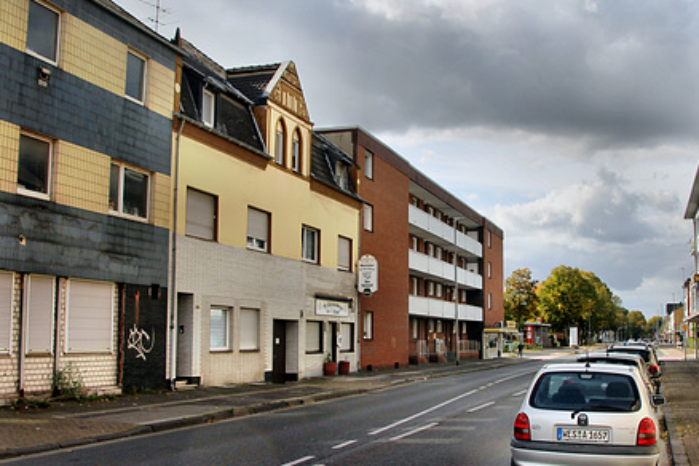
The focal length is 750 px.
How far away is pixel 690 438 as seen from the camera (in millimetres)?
11689

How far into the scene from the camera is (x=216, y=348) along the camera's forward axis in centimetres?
2361

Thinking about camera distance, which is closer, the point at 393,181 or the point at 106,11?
the point at 106,11

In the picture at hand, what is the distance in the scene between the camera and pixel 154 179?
21068 millimetres

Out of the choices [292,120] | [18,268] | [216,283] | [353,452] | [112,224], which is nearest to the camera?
[353,452]

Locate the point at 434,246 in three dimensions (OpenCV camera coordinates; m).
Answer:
(6.09, 0.97, 53.42)

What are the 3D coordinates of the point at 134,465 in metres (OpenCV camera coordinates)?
(-2.79, 3.04, 9.99)

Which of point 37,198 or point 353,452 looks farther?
point 37,198

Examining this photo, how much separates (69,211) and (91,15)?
4.97m

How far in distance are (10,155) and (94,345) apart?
16.2 feet

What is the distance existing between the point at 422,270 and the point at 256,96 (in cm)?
2107

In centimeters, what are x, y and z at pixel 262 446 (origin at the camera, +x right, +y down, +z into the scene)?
(-134, 329, 1167)

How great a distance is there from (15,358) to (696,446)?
522 inches

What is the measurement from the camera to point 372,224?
1491 inches

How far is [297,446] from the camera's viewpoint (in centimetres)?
1166

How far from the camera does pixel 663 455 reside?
35.1 ft

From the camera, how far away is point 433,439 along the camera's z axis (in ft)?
40.5

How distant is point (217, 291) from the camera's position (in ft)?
77.3

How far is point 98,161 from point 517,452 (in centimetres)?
1420

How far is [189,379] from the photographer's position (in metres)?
22.0

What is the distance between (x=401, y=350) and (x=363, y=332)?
619cm

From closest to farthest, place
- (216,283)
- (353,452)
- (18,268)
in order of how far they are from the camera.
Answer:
1. (353,452)
2. (18,268)
3. (216,283)

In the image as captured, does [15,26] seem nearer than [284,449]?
No
